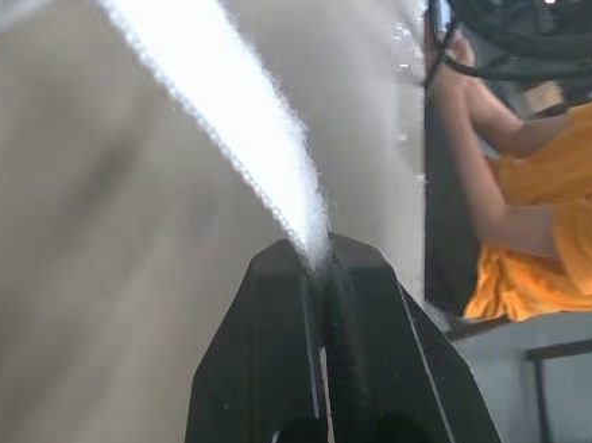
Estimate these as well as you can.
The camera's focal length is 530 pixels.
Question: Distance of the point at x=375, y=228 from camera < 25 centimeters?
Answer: Yep.

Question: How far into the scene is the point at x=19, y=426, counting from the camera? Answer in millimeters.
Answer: 76 millimeters.

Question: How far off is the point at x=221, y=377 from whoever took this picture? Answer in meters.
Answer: 0.064 meters.

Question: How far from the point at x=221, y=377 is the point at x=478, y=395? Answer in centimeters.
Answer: 3.1 centimeters.

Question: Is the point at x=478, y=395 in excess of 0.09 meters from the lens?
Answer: Nope.

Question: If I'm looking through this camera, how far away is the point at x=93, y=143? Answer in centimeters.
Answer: 10.5 centimeters.

